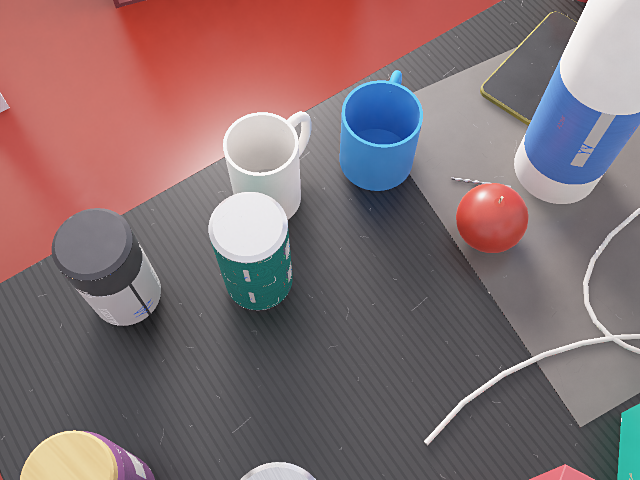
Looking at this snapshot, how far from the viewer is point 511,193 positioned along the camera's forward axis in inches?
25.65

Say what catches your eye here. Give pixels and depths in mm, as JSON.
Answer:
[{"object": "can", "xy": [252, 249], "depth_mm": 559}, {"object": "mug", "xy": [381, 125], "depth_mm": 743}]

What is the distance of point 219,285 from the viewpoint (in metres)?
0.676

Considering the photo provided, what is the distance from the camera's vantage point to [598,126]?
591 mm

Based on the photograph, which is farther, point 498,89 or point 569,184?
point 498,89

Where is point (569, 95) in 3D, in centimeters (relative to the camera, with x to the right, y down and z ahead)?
(21.3, -12.3, 58.7)

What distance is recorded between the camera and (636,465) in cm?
56.5

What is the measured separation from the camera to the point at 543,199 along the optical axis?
2.342 feet

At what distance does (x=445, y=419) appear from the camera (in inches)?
24.19

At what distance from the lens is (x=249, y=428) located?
61.7cm

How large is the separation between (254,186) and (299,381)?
0.185 m

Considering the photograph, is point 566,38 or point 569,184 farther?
point 566,38

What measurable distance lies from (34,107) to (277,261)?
138.4 centimetres

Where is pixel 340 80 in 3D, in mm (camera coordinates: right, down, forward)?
(53, -411, 1770)

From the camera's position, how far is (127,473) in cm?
50.0

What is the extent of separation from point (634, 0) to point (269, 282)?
1.182 feet

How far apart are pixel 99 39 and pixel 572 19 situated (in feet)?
4.486

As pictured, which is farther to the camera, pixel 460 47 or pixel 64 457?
pixel 460 47
